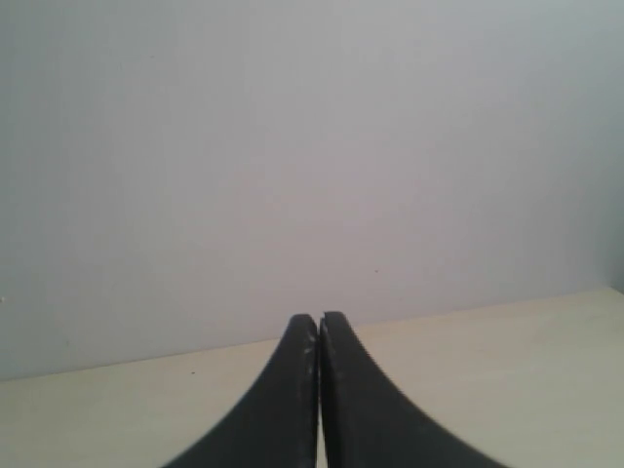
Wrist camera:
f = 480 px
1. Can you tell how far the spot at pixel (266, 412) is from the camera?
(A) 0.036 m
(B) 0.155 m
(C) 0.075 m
(C)
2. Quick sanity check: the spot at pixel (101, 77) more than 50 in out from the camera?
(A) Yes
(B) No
(B)
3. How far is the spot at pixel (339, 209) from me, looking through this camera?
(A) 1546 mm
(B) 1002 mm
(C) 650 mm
(C)
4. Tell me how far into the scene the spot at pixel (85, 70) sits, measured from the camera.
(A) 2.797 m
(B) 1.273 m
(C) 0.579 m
(C)
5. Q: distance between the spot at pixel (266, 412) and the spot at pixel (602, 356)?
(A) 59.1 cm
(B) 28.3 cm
(A)
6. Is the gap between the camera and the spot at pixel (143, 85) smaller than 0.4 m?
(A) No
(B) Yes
(A)
